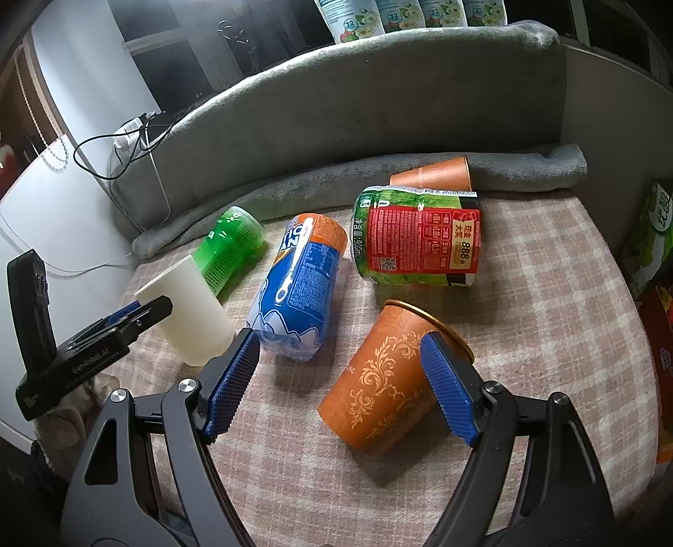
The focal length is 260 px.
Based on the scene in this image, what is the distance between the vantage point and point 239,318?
0.275 meters

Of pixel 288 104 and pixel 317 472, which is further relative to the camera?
pixel 288 104

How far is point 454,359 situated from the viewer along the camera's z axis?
0.089m

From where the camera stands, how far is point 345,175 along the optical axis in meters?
0.306

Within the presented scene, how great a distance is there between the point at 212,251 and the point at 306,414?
20.6 cm

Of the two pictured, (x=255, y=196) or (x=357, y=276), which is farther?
(x=255, y=196)

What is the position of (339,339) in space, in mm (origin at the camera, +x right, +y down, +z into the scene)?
(1, 65, 221)

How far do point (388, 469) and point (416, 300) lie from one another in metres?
0.143

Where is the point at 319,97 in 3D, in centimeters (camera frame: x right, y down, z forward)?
(-2.2, -20.0, 26.2)

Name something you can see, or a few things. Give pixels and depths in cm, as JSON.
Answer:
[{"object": "red-and-green bottle", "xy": [419, 238], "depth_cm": 17.3}, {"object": "orange patterned cup", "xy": [390, 378], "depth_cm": 12.7}]

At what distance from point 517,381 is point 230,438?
0.244 metres

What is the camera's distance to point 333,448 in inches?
6.24

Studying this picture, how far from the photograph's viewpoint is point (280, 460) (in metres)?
0.161

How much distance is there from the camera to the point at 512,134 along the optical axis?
0.244 metres

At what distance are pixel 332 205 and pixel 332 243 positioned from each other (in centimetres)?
11.9

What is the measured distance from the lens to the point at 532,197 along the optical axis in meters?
0.239

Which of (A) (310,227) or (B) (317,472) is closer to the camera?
(B) (317,472)

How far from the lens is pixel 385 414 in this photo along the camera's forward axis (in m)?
0.120
